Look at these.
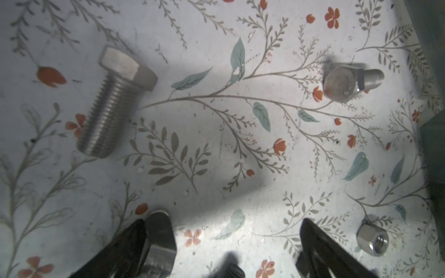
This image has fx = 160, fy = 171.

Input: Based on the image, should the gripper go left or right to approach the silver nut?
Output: right
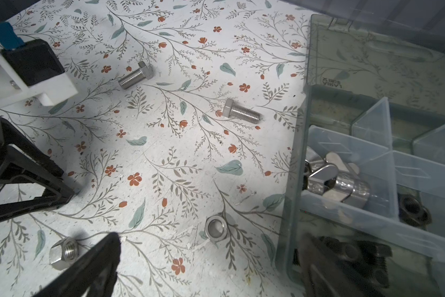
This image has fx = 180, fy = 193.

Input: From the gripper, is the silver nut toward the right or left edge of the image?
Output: left
